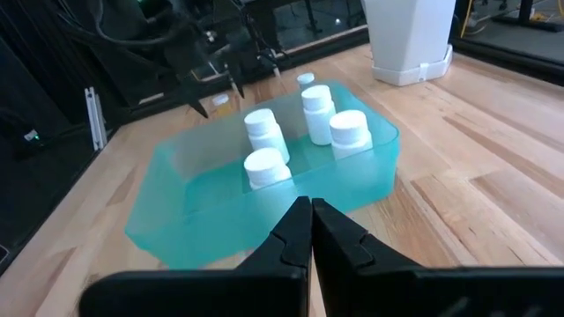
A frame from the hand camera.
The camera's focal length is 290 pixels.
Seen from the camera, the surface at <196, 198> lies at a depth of 0.377m.
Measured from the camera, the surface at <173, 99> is 0.733m away.
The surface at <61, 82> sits 0.688m from the camera.
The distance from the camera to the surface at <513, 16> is 3.012m.
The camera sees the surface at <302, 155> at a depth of 0.389m.
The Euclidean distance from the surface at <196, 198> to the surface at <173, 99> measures 0.447m.
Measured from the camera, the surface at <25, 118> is 0.731m away.
